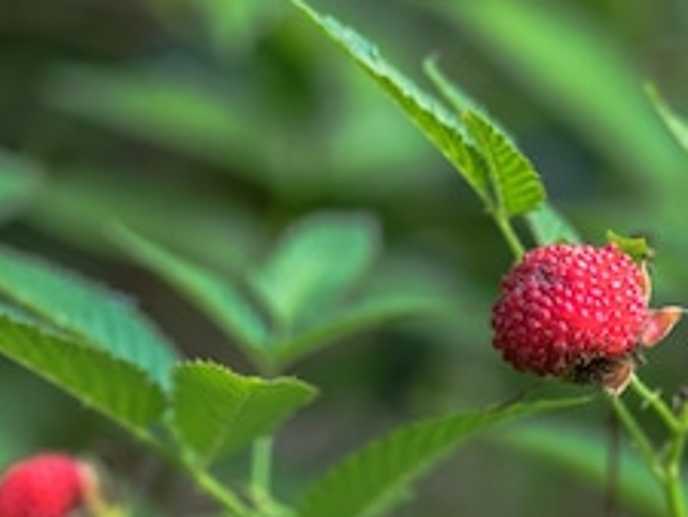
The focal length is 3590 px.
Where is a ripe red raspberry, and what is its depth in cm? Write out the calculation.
Location: (579, 313)
Edge pixels: (493, 310), (677, 316)
Size in pixels = √((677 − 493)² + (316 − 310)²) = 184 px
Physical size ≈ 2.0 cm
Depth = focal length × physical size / size in pixels = 3590 × 2.0 / 184 = 39.0 cm
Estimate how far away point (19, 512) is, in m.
0.477
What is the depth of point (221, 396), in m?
0.428
